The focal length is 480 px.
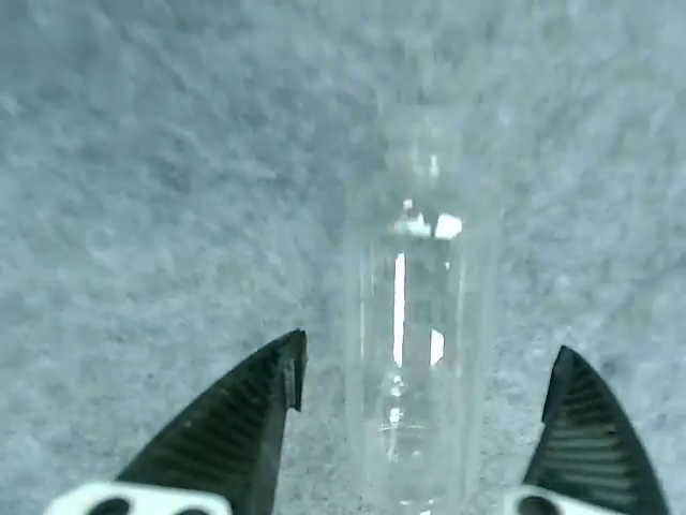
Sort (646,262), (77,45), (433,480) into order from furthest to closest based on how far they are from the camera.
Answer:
(433,480)
(646,262)
(77,45)

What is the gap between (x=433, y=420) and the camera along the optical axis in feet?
0.559

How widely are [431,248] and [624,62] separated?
7.3 centimetres

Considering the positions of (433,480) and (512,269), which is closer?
(512,269)

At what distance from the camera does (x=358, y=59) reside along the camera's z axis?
0.431ft

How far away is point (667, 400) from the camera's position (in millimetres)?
172

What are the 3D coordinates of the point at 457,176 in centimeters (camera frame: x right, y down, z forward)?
(3.0, -2.4, 14.3)

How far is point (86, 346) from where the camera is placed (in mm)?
160

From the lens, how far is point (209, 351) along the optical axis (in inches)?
6.38

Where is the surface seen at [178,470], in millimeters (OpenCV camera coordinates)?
(-29, 35, 80)

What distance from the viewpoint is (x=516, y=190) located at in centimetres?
14.5

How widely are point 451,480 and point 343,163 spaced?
0.124 m

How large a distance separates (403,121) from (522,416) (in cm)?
11.2

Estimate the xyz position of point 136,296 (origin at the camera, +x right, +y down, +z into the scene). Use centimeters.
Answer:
(-7.0, 1.2, 15.4)

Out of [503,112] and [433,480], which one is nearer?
[503,112]

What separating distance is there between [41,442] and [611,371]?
202 millimetres

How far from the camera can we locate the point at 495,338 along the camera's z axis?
0.533 ft

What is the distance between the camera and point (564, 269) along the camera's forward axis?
154mm

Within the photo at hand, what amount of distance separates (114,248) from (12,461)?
97mm

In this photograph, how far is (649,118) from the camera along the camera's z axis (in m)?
0.139

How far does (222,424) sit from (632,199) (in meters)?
0.132

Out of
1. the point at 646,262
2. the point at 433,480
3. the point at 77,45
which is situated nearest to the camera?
the point at 77,45

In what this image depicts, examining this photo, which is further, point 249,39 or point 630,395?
point 630,395
